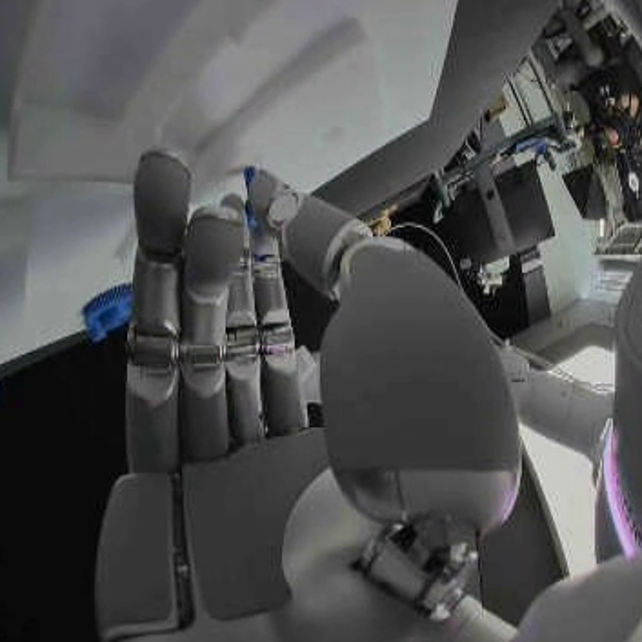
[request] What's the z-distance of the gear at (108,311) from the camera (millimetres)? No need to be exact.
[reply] 179 mm
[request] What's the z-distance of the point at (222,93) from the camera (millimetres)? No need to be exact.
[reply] 68 mm
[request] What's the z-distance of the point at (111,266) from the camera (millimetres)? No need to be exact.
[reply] 133 mm
